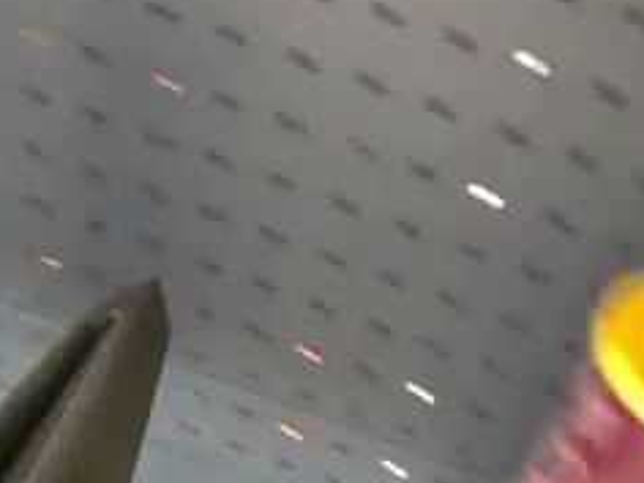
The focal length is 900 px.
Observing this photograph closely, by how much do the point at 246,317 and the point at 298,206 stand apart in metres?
0.07

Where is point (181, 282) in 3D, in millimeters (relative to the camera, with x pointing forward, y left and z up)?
(398, 59, -19)

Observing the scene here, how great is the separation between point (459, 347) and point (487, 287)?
3.4 centimetres

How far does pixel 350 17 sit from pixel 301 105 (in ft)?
0.13

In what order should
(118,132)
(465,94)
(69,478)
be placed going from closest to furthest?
(69,478) < (465,94) < (118,132)

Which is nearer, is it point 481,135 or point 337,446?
point 481,135

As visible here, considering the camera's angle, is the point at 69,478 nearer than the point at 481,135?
Yes

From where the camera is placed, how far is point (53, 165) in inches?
15.20

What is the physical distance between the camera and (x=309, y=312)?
382mm

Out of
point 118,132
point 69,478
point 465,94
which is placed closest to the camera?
point 69,478

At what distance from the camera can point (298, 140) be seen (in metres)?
0.34

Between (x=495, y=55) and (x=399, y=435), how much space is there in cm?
18.4

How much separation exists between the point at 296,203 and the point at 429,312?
69 mm

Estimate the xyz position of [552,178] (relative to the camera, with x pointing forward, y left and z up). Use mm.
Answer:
(314, -82, 23)

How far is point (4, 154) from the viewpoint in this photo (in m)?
0.39

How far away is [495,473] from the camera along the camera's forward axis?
0.40 m

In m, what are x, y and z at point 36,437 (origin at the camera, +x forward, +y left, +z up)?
(0.095, 0.029, -0.020)

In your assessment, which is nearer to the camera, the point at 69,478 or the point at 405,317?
the point at 69,478

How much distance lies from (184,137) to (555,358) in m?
0.17

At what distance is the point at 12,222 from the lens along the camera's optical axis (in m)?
0.41

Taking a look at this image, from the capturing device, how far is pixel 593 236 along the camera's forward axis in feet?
1.05

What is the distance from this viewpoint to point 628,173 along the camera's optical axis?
30.2 centimetres

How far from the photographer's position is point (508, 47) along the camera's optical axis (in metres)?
0.29
